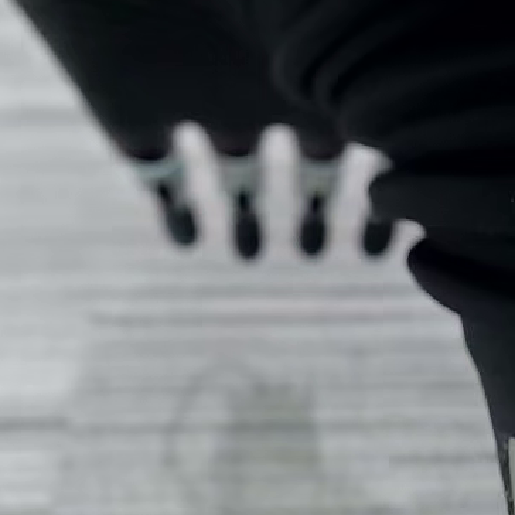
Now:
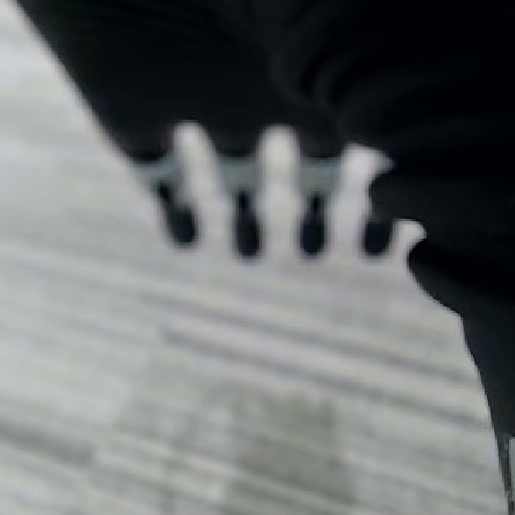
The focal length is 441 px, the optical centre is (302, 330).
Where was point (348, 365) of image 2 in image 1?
[239, 305]
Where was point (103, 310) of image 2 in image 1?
[32, 313]
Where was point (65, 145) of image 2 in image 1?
out of view
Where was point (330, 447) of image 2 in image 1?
[240, 364]
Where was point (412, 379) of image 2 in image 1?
[285, 303]
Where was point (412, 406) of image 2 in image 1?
[289, 321]
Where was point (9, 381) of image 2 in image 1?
out of view
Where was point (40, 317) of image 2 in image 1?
out of view
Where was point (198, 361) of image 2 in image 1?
[126, 332]
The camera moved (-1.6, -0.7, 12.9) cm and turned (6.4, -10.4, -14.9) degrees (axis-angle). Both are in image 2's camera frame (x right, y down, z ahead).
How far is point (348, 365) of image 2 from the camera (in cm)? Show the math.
Same point in image 1: (239, 305)
Lens distortion: small
Without the rotation = (239, 305) rotated by (-6.4, 10.4, 14.9) degrees = (321, 349)
Parallax in x = 321 − 348 = -27 px
Pixels from centre = 321 − 302 = 19 px
Depth = (focal length × move right − pixels from centre × move ahead) / parallax = (441 × (-1.6) − 19 × 12.9) / (-27) = (-705.6 − 245.1) / (-27) = -950.7 / (-27) = 35.2 cm
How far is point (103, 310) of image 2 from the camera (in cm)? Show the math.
Same point in image 1: (32, 313)
Lens distortion: small
Without the rotation = (32, 313) rotated by (-6.4, 10.4, 14.9) degrees = (138, 308)
Parallax in x = 138 − 103 = 35 px
Pixels from centre = 138 − 302 = -164 px
Depth = (focal length × move right − pixels from centre × move ahead) / parallax = (441 × (-1.6) − (-164) × 12.9) / 35 = (-705.6 − (-2115.6)) / 35 = 1410 / 35 = 40.3 cm
